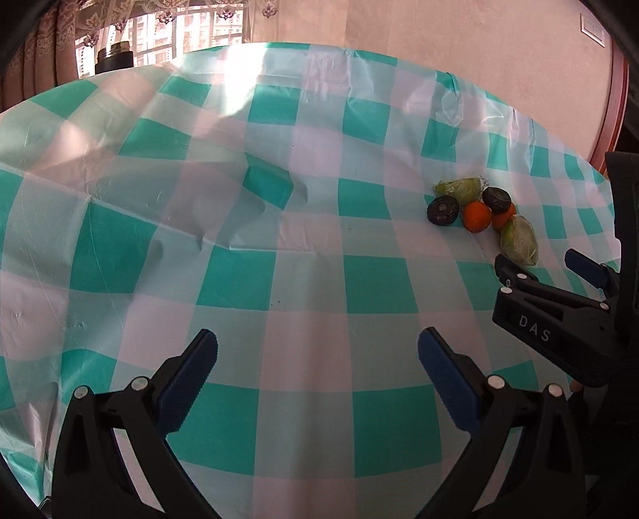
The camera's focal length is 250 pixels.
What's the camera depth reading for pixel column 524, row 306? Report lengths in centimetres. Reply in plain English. The depth is 9.0 centimetres.
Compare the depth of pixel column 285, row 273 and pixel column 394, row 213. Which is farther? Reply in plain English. Pixel column 394, row 213, I'd say.
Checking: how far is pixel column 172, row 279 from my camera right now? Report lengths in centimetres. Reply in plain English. Approximately 16.7 centimetres.
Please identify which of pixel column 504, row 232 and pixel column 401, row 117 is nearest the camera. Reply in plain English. Closer: pixel column 504, row 232
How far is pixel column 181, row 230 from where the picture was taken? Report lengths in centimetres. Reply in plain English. Estimated at 16.2 centimetres.
